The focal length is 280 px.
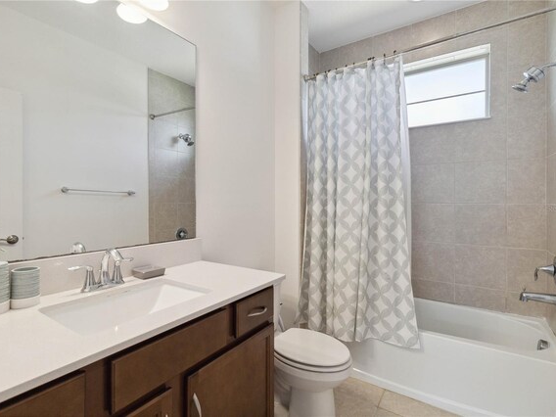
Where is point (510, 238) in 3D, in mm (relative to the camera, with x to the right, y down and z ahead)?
(1658, 214, 2098)

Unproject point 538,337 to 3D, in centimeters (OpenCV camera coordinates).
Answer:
(163, 81, 185)

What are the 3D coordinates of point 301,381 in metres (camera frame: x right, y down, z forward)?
(0.11, 0.84, 1.39)

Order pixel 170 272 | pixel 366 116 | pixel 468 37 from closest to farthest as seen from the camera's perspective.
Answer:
pixel 170 272, pixel 366 116, pixel 468 37

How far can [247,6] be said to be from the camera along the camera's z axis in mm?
1880

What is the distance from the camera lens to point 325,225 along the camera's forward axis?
2060mm

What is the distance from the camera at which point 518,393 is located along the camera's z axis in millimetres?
1536

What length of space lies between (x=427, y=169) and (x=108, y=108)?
2.26m

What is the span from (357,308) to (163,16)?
76.9 inches

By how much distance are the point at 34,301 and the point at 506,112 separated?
2851mm

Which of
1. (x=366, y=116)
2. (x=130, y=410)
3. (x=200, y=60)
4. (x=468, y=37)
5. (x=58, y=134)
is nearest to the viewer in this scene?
(x=130, y=410)

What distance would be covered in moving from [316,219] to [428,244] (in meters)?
1.03

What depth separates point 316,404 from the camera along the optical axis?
1440 mm

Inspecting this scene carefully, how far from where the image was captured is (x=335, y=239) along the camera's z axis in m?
1.94

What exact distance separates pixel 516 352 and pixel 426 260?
880 mm

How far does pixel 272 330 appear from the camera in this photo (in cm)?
119

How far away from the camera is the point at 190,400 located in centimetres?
80

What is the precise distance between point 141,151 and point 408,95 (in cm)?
228

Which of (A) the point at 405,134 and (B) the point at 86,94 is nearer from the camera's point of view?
(B) the point at 86,94

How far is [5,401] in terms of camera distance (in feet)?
1.54

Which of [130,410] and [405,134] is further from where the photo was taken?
[405,134]

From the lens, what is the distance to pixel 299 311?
6.97ft
